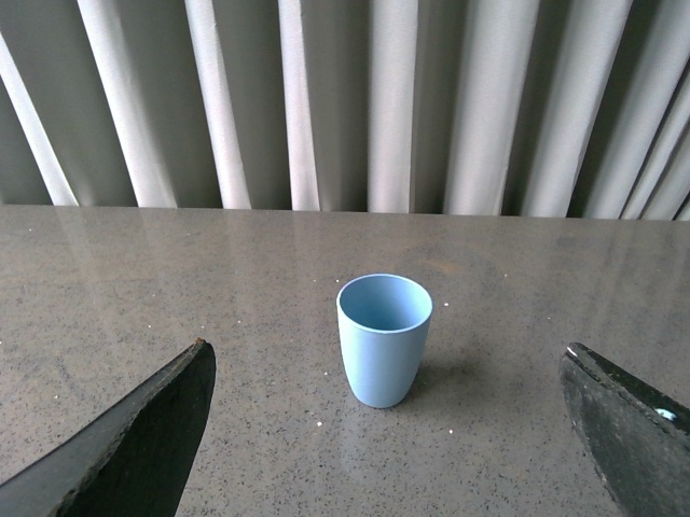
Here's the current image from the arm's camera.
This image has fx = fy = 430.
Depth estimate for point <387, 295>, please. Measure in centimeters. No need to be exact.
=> It's 39 centimeters away.
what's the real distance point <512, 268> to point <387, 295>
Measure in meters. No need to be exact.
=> 0.28 meters or so.
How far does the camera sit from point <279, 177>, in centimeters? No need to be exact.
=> Close to 75 centimeters.
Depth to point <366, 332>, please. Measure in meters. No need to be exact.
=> 0.32 meters from the camera.
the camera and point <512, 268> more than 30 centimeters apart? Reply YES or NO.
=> YES
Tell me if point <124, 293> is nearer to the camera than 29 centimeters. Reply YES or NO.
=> NO
